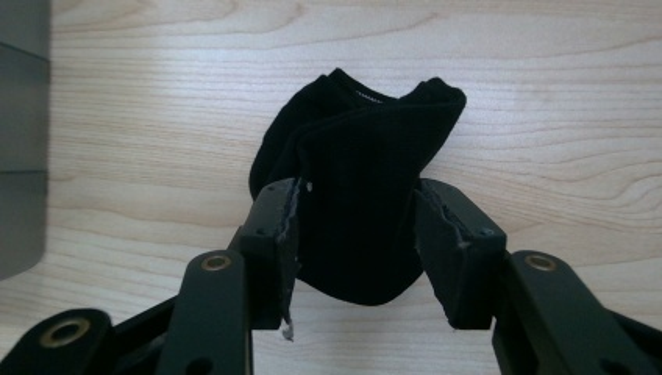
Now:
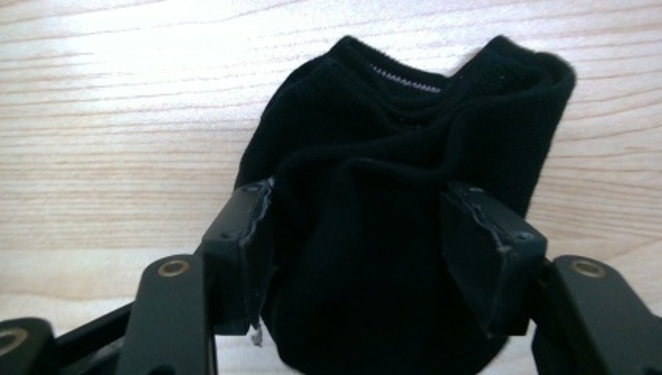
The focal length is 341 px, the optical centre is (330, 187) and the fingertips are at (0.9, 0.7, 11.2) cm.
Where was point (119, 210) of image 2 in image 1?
[180, 161]
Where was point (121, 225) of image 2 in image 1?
[179, 171]
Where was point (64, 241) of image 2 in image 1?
[140, 178]
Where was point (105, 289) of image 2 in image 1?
[161, 215]
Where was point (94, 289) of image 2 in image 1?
[153, 214]
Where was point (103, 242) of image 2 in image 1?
[165, 182]
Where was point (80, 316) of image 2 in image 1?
[140, 231]
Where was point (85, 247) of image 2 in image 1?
[153, 183]
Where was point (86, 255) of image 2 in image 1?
[153, 189]
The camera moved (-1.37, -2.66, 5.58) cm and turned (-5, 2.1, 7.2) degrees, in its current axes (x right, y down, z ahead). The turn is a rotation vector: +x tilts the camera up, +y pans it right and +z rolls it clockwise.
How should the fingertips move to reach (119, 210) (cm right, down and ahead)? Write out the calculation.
In image 1: (180, 161)
Lens distortion: small
Without the rotation = (180, 161) rotated by (5, -2.1, -7.2) degrees = (160, 151)
Disparity in y = 151 − 210 = -59 px
Pixels from centre = 151 − 187 = -36 px
Depth = (focal length × move down − pixels from centre × move ahead) / disparity = (341 × (-2.66) − (-36) × 5.58) / (-59) = (-907.06 − (-200.88)) / (-59) = -706.18 / (-59) = 12.0 cm
Right of the camera = (x − centre x) × depth / focal length = (119 − 330) × 12.0 / 341 = -7.4 cm
Down from the camera = (y − centre y) × depth / focal length = (210 − 187) × 12.0 / 341 = 0.8 cm
Offset = (right, down, depth) − fingertips = (-7.4, 0.8, 12.0) − (0.9, 0.7, 11.2) = (-8.3, 0.1, 0.8) cm
Is that point where the fingertips would close? no
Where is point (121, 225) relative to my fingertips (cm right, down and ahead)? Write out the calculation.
In image 1: (179, 171)
Lens distortion: small
Without the rotation = (179, 171) rotated by (5, -2.1, -7.2) degrees = (160, 161)
Disparity in y = 161 − 225 = -64 px
Pixels from centre = 161 − 187 = -26 px
Depth = (focal length × move down − pixels from centre × move ahead) / disparity = (341 × (-2.66) − (-26) × 5.58) / (-64) = (-907.06 − (-145.08)) / (-64) = -761.98 / (-64) = 11.9 cm
Right of the camera = (x − centre x) × depth / focal length = (121 − 330) × 11.9 / 341 = -7.3 cm
Down from the camera = (y − centre y) × depth / focal length = (225 − 187) × 11.9 / 341 = 1.3 cm
Offset = (right, down, depth) − fingertips = (-7.3, 1.3, 11.9) − (0.9, 0.7, 11.2) = (-8.2, 0.6, 0.7) cm
Is that point where the fingertips would close? no
